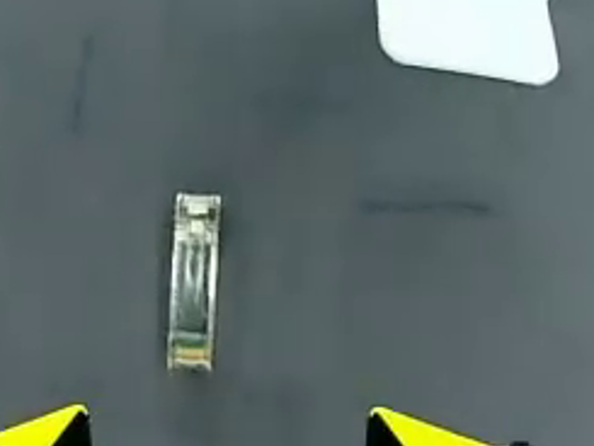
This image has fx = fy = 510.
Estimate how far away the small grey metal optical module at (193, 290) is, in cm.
16.7
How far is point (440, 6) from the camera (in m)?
0.179
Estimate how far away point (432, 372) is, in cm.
16.7
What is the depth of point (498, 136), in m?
0.179
